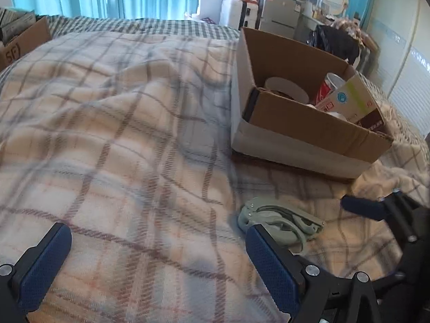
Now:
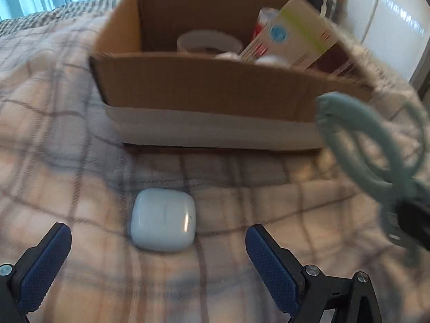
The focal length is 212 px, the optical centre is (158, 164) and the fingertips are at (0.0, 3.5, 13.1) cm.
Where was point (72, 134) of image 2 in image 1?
[200, 136]
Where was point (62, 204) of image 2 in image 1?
[196, 188]
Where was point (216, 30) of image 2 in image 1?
[291, 80]
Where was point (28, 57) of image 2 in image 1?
[141, 60]
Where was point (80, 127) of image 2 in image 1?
[208, 132]
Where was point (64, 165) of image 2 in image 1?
[196, 159]
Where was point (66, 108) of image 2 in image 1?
[195, 115]
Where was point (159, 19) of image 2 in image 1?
[257, 62]
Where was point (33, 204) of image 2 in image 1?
[178, 184]
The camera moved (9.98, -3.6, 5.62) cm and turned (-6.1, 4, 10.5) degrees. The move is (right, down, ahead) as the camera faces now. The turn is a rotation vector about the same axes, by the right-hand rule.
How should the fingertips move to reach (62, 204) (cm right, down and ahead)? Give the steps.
Same point in image 1: (196, 188)
Lens distortion: too large to triangulate
Estimated depth ≈ 15.2 cm
Right of the camera ≈ -7.5 cm
Down from the camera ≈ 3.1 cm
Offset = (right, down, depth) − fingertips = (-7.5, 3.1, 15.2) − (0.0, 3.5, 13.1) = (-7.5, -0.4, 2.1) cm
Would closing now pinch that exact spot? no
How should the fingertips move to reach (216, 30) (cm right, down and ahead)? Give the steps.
Same point in image 1: (291, 80)
Lens distortion: too large to triangulate
Estimated depth ≈ 23.9 cm
Right of the camera ≈ 7.9 cm
Down from the camera ≈ -18.3 cm
Offset = (right, down, depth) − fingertips = (7.9, -18.3, 23.9) − (0.0, 3.5, 13.1) = (7.9, -21.8, 10.8) cm
Would closing now pinch that exact spot? no
